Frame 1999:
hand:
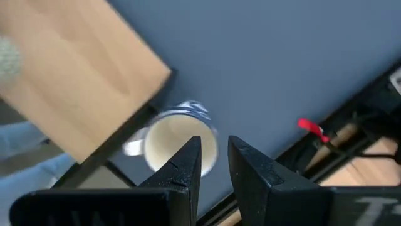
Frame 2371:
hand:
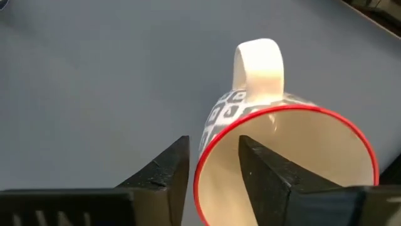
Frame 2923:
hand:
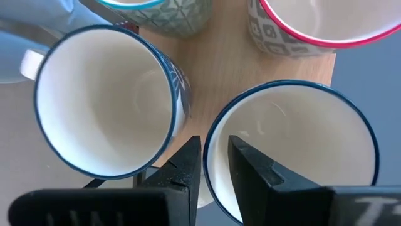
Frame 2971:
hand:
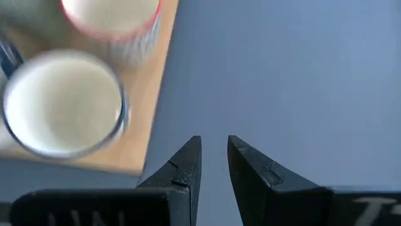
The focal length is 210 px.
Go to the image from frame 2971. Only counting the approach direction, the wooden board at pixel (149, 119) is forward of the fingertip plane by 15.9 cm.
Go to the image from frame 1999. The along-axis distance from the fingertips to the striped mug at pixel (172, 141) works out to 11.4 cm.
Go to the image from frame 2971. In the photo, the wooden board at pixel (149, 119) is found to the left of the gripper.
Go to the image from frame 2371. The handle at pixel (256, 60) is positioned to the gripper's right.
